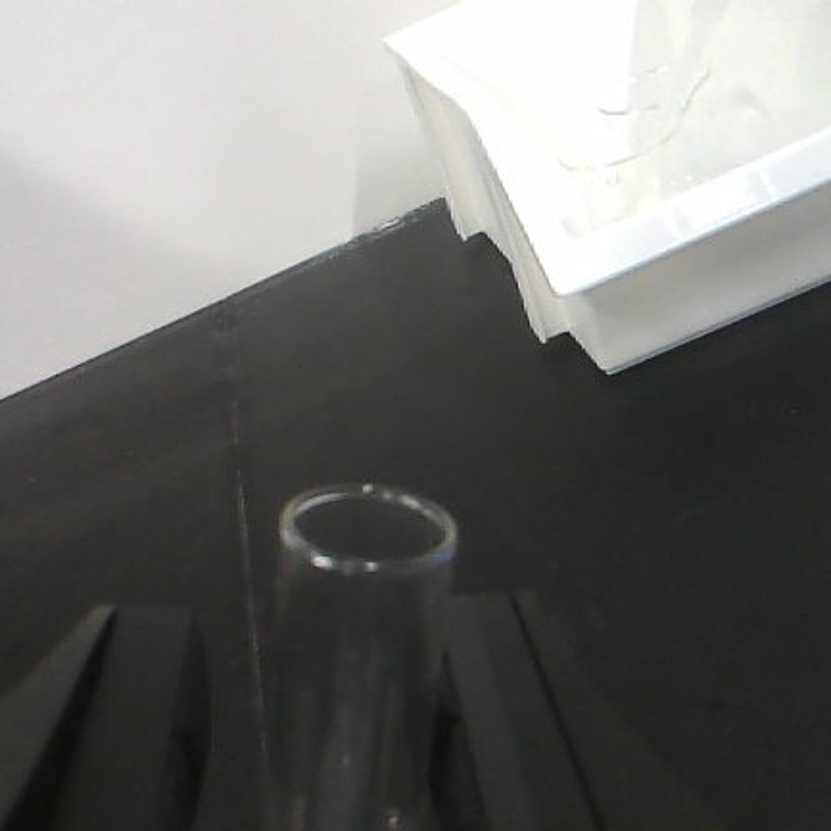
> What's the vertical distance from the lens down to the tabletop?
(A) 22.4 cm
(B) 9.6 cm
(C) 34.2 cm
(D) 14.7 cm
A
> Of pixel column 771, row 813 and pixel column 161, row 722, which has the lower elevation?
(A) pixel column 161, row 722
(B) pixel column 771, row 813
B
